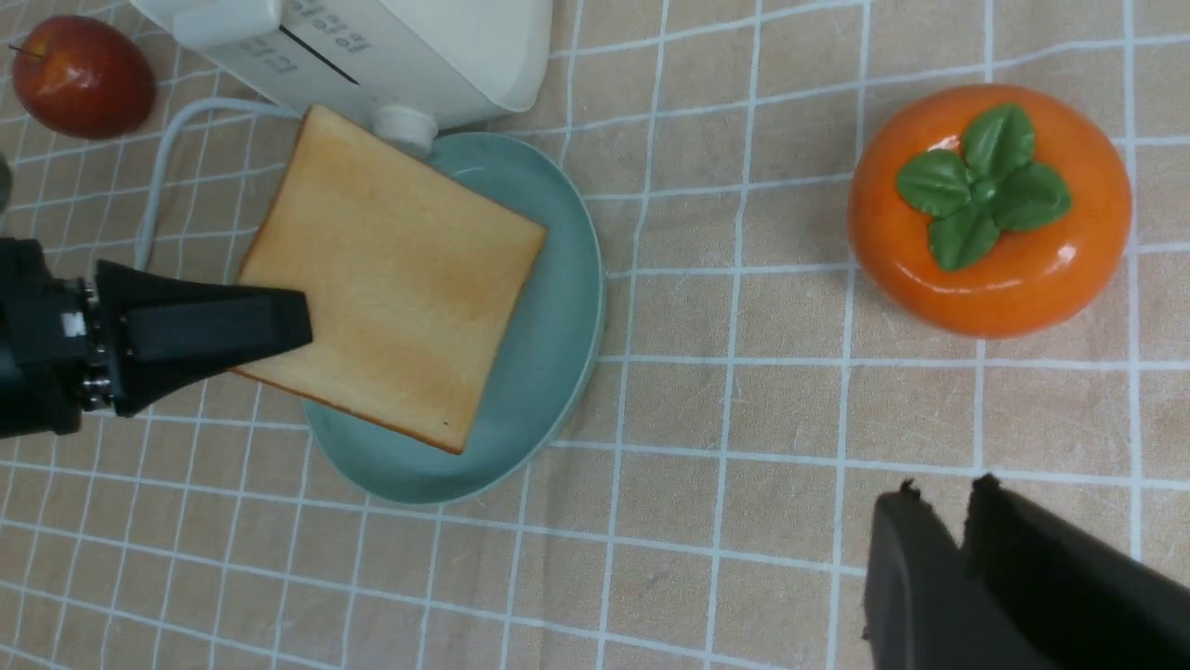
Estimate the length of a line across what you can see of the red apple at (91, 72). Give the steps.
Actual size: about 8.2 cm
Edges: (35, 118), (131, 42)
Size in pixels = sqrt((131 - 35)^2 + (118 - 42)^2) = 122 px
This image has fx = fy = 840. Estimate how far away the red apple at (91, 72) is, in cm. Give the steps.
Depth = focal length * actual size / size in pixels = 840 * 8.2 / 122 = 56.5 cm
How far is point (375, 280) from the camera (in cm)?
35.5
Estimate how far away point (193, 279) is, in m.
0.55
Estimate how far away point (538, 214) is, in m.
0.42
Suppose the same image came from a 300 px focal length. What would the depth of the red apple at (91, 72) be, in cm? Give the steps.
Depth = focal length * actual size / size in pixels = 300 * 8.2 / 122 = 20.2 cm
